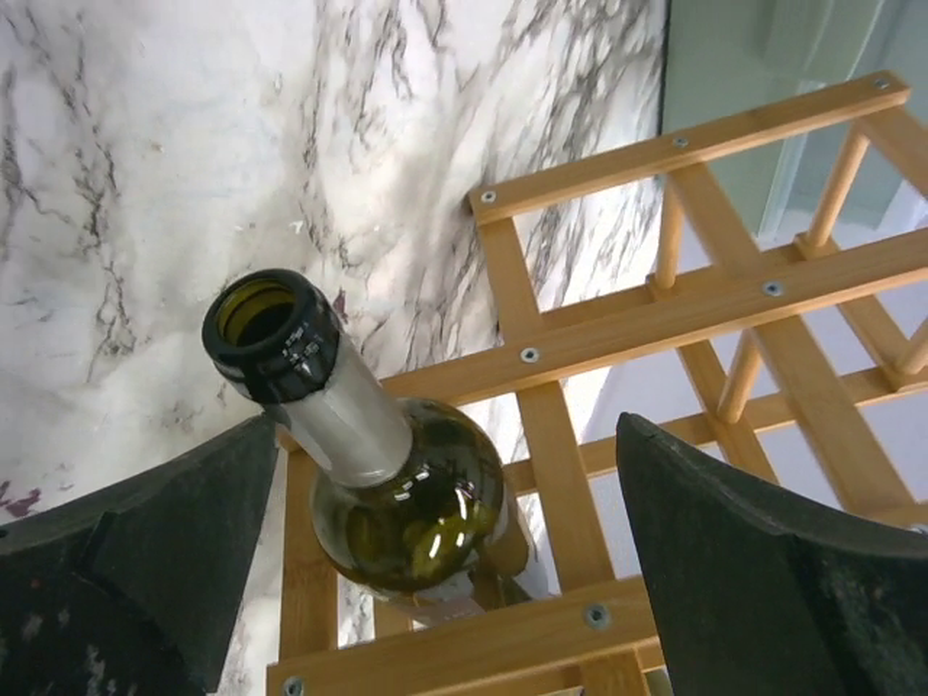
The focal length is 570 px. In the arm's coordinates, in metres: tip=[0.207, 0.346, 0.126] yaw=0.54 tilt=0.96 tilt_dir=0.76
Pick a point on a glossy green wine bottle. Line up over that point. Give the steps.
Glossy green wine bottle: pixel (408, 508)
Spot straight below the gripper: (384, 393)
Error right in the picture ≈ -0.004 m
Error up in the picture ≈ -0.042 m
Picture right, in the arm's axes = (cos(yaw), sin(yaw)) = (cos(0.54), sin(0.54)) = (0.858, 0.514)
Picture up, in the arm's axes = (-sin(yaw), cos(yaw)) = (-0.514, 0.858)
Move = error right × picture right + error up × picture up = -0.004 × (0.858, 0.514) + (-0.042) × (-0.514, 0.858) = (0.018, -0.038) m
Target = tip + move = (0.207, 0.346) + (0.018, -0.038) = (0.225, 0.308) m
Distance to move = √(0.018² + (-0.038)²) = 0.042 m
Lined up before moving (within 0.02 m)? 0.042 ≥ 0.02, so no
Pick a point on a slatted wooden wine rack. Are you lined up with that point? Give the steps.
Slatted wooden wine rack: pixel (696, 305)
Spot straight below the gripper: (384, 393)
Error right in the picture ≈ 0.133 m
Error up in the picture ≈ -0.027 m, after correcting for the viewing angle (in raw pixels, the point is above the landing spot)
Picture right, in the arm's axes = (cos(yaw), sin(yaw)) = (cos(0.54), sin(0.54)) = (0.858, 0.514)
Picture up, in the arm's axes = (-sin(yaw), cos(yaw)) = (-0.514, 0.858)
Move = error right × picture right + error up × picture up = 0.133 × (0.858, 0.514) + (-0.027) × (-0.514, 0.858) = (0.128, 0.045) m
Target = tip + move = (0.207, 0.346) + (0.128, 0.045) = (0.335, 0.391) m
Distance to move = √(0.128² + 0.045²) = 0.136 m
Lined up (within 0.02 m)? 0.136 ≥ 0.02, so no
